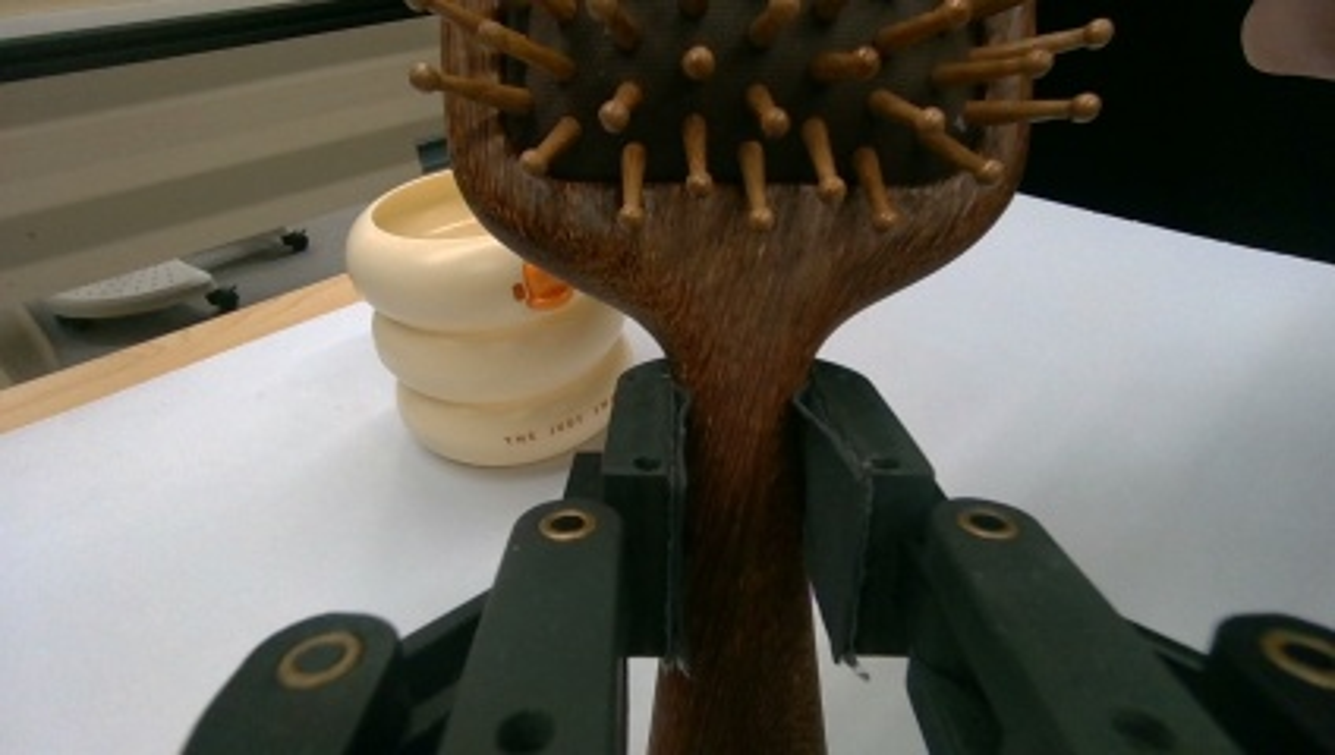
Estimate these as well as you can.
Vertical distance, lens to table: 19cm.
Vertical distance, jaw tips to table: 12cm.
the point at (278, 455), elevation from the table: 0cm.
